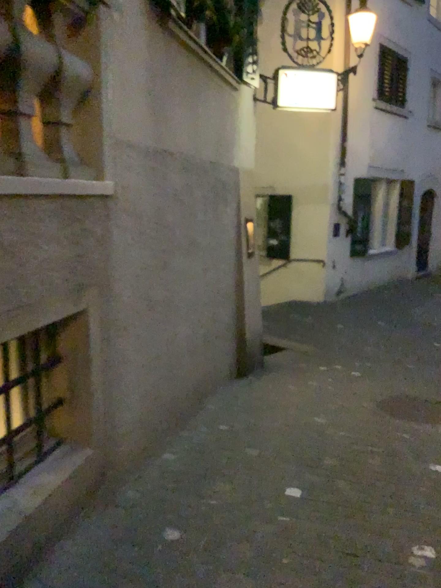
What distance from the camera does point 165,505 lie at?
2.50m

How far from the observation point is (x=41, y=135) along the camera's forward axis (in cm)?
209

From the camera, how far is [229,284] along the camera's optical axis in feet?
16.3

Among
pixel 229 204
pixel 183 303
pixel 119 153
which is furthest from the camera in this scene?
pixel 229 204

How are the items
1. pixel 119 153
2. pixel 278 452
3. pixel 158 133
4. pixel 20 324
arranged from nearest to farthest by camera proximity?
pixel 20 324, pixel 119 153, pixel 158 133, pixel 278 452

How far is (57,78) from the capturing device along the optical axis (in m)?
2.00

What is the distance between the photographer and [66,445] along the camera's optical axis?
7.46 ft

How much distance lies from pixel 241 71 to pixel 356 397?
132 inches

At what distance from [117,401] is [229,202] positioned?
271cm

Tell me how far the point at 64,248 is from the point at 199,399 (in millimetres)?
2522

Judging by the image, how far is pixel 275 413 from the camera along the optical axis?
405 cm

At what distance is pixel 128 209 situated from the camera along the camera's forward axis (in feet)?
8.54

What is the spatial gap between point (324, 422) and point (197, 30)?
306cm

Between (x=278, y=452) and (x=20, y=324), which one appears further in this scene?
(x=278, y=452)

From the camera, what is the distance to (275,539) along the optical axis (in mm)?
2270

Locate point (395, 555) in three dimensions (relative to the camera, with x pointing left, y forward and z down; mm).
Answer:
(-803, 2246, 1228)

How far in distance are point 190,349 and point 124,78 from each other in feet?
6.96

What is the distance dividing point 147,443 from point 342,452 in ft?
4.34

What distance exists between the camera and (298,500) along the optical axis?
8.66ft

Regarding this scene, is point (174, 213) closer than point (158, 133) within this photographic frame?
No

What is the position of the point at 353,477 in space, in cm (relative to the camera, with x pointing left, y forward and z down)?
(-81, 297, 115)

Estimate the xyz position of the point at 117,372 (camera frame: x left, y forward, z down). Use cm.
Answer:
(54, 258, 44)

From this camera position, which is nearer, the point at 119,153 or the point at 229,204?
the point at 119,153
